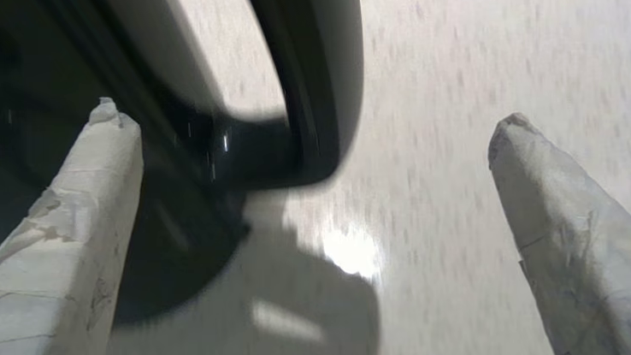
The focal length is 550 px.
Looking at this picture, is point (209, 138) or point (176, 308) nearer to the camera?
point (209, 138)

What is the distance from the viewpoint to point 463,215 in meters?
0.260

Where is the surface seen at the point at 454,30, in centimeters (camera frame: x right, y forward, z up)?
(7.5, 30.5, 8.0)

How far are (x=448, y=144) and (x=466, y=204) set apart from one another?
0.106ft

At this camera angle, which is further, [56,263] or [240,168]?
[240,168]

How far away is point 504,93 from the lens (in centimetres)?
28.5

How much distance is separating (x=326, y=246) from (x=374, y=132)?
65 millimetres

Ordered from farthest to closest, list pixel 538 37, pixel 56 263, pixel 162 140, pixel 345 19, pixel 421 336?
pixel 538 37 → pixel 421 336 → pixel 162 140 → pixel 345 19 → pixel 56 263

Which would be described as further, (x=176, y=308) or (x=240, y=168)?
(x=176, y=308)

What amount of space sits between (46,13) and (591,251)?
4.32 inches

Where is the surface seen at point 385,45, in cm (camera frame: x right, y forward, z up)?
(3.8, 30.6, 7.2)

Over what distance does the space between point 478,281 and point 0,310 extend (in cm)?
21.2

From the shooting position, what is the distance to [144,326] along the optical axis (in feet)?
0.830

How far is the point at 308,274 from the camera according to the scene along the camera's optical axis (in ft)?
0.837

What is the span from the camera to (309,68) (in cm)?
11.7

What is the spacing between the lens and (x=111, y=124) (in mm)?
105

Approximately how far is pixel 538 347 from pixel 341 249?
0.298 feet

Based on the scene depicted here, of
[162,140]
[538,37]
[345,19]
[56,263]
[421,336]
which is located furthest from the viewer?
[538,37]

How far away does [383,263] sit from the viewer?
0.254 metres

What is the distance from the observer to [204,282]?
0.254 m

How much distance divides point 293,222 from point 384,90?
8.7cm

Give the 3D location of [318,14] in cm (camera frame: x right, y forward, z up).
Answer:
(0.0, 10.5, 3.1)

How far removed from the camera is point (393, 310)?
0.244 meters
